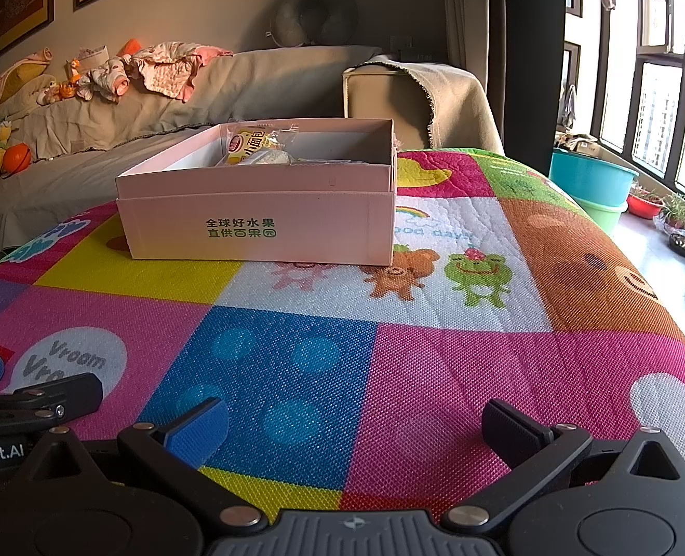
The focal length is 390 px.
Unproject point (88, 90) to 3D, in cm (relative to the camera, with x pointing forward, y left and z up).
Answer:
(124.1, 107.9, 82.4)

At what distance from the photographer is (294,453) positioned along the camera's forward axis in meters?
0.136

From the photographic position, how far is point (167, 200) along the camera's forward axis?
241 millimetres

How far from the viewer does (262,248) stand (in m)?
0.254

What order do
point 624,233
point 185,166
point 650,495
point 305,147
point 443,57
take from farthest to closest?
1. point 624,233
2. point 443,57
3. point 305,147
4. point 185,166
5. point 650,495

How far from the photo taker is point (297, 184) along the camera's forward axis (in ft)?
0.746

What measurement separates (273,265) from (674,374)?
0.255m

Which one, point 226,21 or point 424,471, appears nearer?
point 424,471

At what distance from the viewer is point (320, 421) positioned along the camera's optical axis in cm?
14.9

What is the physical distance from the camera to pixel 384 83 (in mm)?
624

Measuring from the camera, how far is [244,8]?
49.00 inches

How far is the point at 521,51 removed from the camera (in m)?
0.881

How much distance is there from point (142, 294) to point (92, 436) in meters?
0.124

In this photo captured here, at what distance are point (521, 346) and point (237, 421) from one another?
14.1 cm

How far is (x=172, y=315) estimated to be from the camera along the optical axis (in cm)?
21.3

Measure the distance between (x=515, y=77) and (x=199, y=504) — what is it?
46.96 inches

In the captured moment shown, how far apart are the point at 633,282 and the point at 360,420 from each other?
222 millimetres

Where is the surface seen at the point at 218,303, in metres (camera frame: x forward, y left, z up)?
(0.222, 0.074, -0.014)

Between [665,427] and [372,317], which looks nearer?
[665,427]

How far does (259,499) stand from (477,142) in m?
0.657

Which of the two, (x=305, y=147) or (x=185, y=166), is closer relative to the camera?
(x=185, y=166)

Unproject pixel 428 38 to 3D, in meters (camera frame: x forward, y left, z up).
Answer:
(1.165, -0.296, 0.865)

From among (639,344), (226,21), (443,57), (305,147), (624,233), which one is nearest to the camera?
(639,344)
